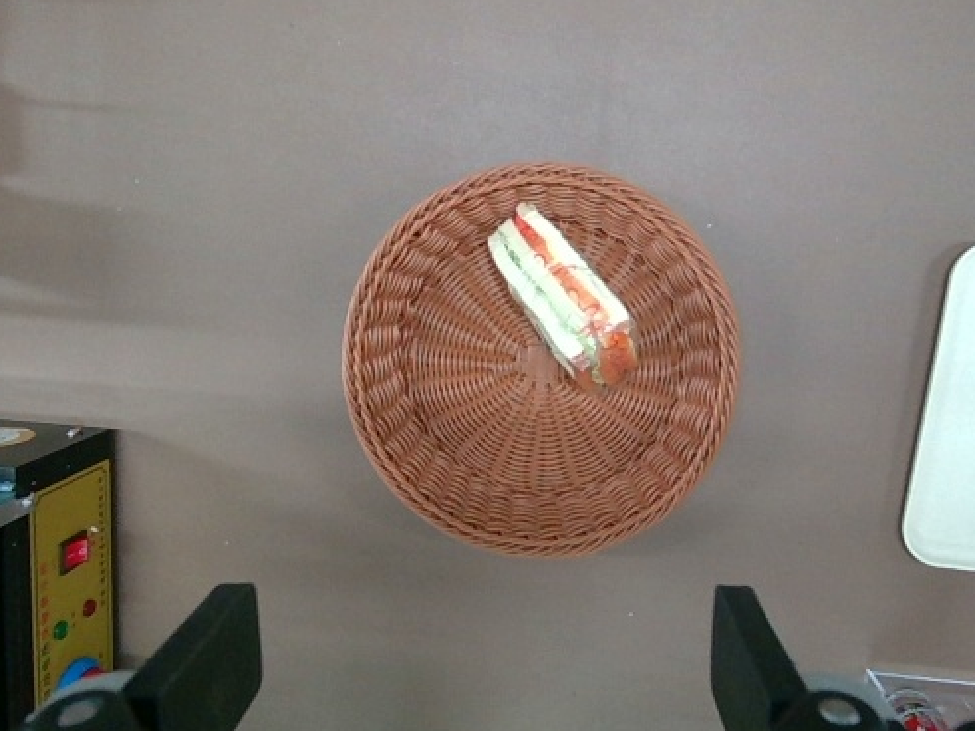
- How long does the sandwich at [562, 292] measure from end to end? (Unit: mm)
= 144
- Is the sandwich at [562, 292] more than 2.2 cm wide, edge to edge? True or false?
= true
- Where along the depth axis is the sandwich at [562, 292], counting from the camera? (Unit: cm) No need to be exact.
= 52
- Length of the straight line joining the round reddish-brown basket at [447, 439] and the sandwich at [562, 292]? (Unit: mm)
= 171
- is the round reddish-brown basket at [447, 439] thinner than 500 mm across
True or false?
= true
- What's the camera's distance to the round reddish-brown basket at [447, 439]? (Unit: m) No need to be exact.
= 0.62
